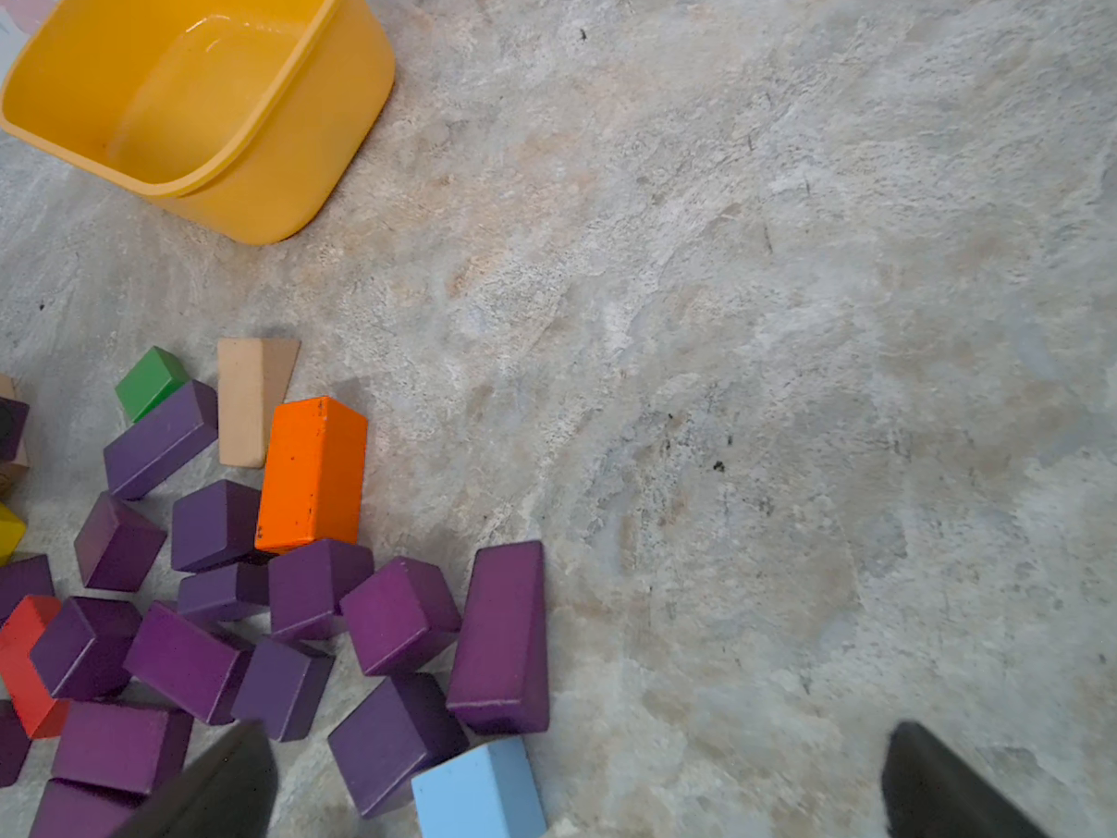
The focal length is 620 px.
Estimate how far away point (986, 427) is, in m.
0.238
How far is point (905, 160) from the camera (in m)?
0.286
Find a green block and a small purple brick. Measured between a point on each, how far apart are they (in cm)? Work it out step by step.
Green block: pixel (154, 379), depth ≈ 36.2 cm
Small purple brick: pixel (173, 433), depth ≈ 34.1 cm
Difference in the image plane ≈ 3.7 cm
Depth difference = 36.2 - 34.1 = 2.1 cm
Total distance = √(difference in the image plane² + depth difference²) = √(3.7² + 2.1²) = 4.3 cm
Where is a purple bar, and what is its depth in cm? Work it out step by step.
Position in the image: (499, 698)
Edges: (459, 639), (546, 636)
Apparent span = √((546 - 459)² + (639 - 636)²) = 87 px
Physical span ≈ 3.5 cm
Distance from the camera = focal length · physical span / apparent span = 620 · 3.5 / 87 = 24.9 cm
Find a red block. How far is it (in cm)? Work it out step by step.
Position in the image: (37, 707)
Edges: (24, 598), (33, 738)
Apparent span = √((33 - 24)² + (738 - 598)²) = 140 px
Physical span ≈ 7.0 cm
Distance from the camera = focal length · physical span / apparent span = 620 · 7.0 / 140 = 31.0 cm
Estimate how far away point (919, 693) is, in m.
0.216
